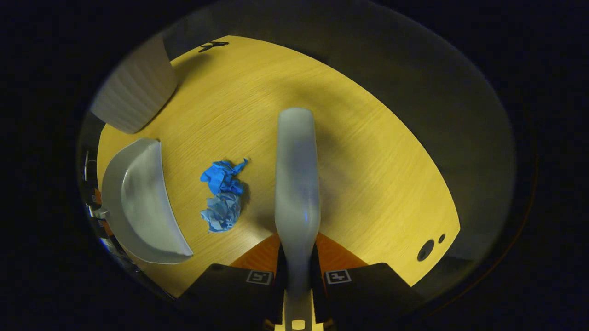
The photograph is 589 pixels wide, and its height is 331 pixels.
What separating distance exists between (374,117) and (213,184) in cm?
24.7

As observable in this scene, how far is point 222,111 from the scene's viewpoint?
182 mm

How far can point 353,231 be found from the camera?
15.0 cm

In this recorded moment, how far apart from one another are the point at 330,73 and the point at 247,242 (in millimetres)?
326

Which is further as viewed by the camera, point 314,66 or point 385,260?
point 314,66

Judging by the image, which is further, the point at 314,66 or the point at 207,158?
the point at 314,66

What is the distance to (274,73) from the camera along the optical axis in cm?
20.7

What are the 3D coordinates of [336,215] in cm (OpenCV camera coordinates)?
(4.7, 5.9, 15.5)

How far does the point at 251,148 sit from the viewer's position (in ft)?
0.56

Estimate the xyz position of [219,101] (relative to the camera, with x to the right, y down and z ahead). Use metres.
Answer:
(-0.119, -0.121, 0.186)

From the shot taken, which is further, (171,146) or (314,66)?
(314,66)

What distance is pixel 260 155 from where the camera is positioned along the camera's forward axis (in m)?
0.17

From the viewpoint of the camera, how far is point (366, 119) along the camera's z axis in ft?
0.62

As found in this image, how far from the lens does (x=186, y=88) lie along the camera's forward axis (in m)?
0.19

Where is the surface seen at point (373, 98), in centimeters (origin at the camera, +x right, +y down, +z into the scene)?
(13.6, -14.0, 20.1)

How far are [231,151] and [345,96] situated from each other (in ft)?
0.64

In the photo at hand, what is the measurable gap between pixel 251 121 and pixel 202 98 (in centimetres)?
12.0

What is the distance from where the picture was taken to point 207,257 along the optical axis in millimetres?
132

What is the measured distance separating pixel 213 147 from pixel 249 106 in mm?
83

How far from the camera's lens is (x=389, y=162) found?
0.17 meters

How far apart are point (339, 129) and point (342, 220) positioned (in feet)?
0.42
